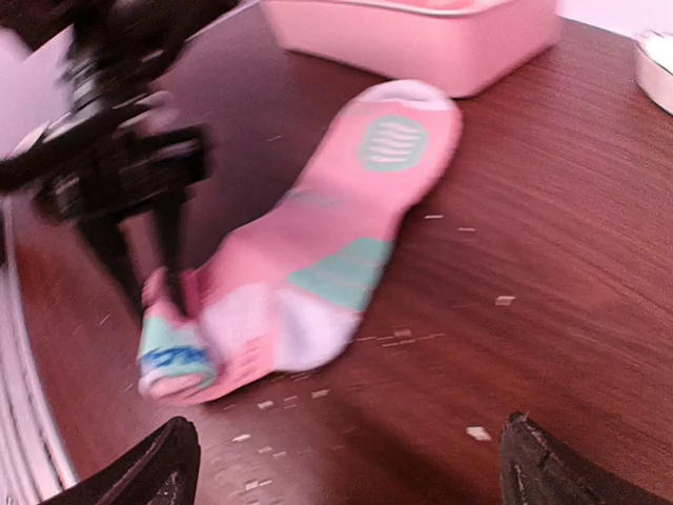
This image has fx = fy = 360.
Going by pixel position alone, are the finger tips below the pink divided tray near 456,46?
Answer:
yes
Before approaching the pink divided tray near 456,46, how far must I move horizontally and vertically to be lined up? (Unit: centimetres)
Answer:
right: 8.3 / up: 13.5
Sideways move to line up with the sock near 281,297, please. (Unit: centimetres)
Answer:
left: 3.3
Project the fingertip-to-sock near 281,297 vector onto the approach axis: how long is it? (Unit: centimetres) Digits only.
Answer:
9.4
